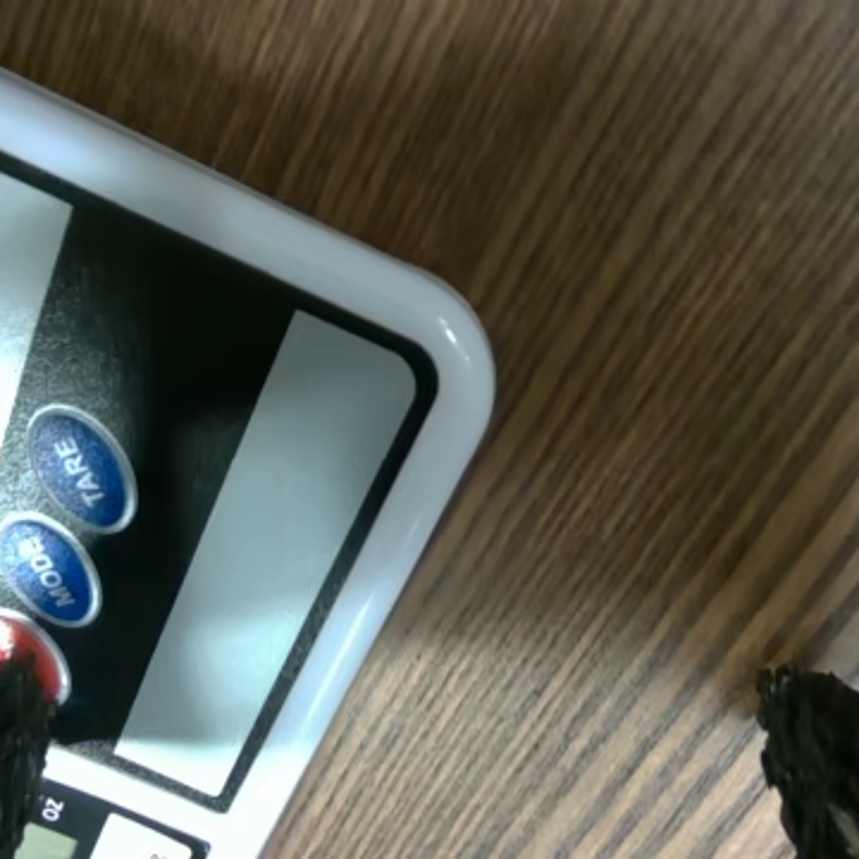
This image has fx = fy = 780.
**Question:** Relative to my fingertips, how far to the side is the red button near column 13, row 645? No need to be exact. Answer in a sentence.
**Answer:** The lateral move that lines the hand up with the red button near column 13, row 645 is 5 centimetres to the left.

